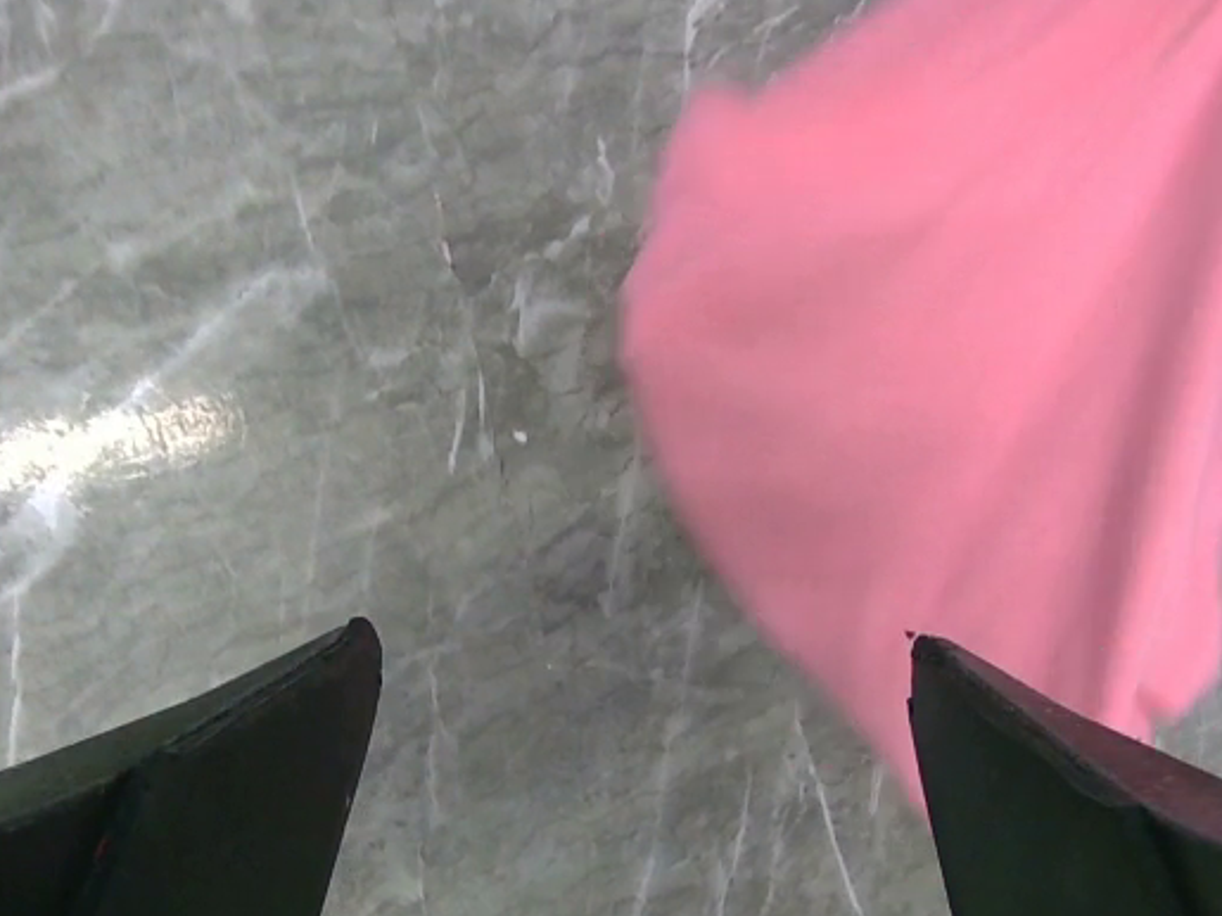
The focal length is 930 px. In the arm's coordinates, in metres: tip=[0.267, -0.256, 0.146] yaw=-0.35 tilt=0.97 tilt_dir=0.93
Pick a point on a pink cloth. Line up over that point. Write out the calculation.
Pink cloth: at (943, 297)
Spot straight below the gripper: (486, 611)
Offset right in the picture: about 0.154 m
Offset up in the picture: about 0.109 m
Picture right, in the arm's axes = (cos(yaw), sin(yaw)) = (cos(-0.35), sin(-0.35)) = (0.939, -0.343)
Picture up, in the arm's axes = (-sin(yaw), cos(yaw)) = (0.343, 0.939)
Move = offset right * picture right + offset up * picture up = 0.154 * (0.939, -0.343) + 0.109 * (0.343, 0.939) = (0.182, 0.050) m
Target = tip + move = (0.267, -0.256) + (0.182, 0.050) = (0.449, -0.206) m
Length of the move = sqrt(0.182^2 + 0.050^2) = 0.189 m
Lined up before the move (within 0.02 m)? 0.189 >= 0.02, so no
